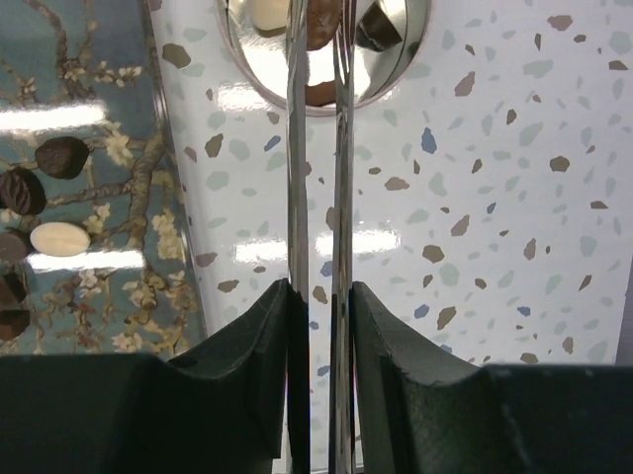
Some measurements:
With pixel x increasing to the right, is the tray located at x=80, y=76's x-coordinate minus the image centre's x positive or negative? Negative
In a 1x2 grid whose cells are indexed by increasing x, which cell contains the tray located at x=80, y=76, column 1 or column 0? Column 0
